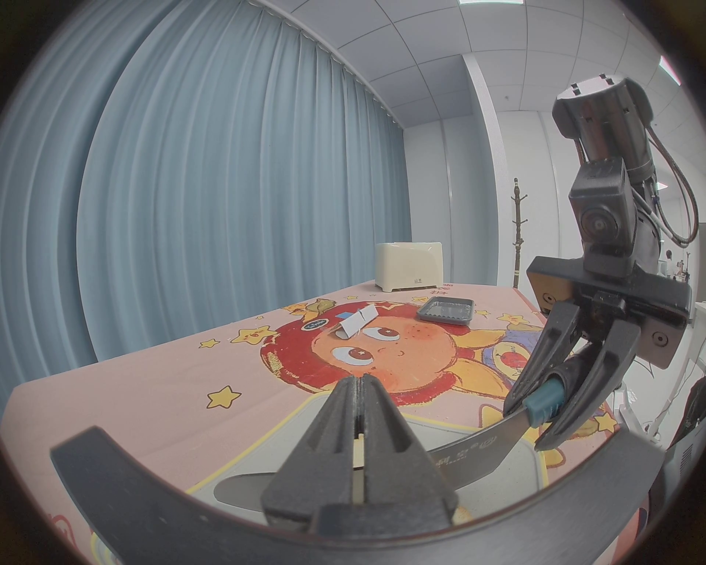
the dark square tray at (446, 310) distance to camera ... 15 in
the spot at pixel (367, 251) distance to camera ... 69 in
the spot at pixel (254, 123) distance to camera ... 30 in
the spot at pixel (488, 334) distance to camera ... 11 in
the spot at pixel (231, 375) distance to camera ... 8 in
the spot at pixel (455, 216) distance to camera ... 91 in
